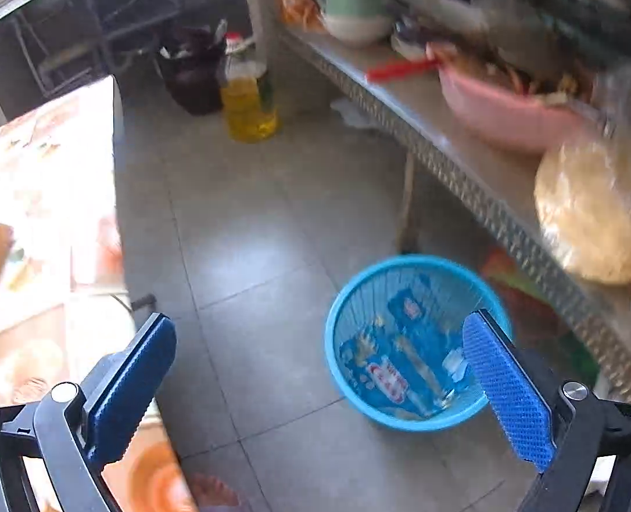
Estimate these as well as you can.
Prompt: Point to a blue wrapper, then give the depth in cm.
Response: (x=399, y=360), 52 cm

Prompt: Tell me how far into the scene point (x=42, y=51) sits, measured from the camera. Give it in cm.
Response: 103

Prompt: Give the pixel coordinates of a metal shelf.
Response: (x=457, y=162)

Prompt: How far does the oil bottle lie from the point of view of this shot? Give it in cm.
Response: 96

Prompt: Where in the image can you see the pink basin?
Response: (x=508, y=111)

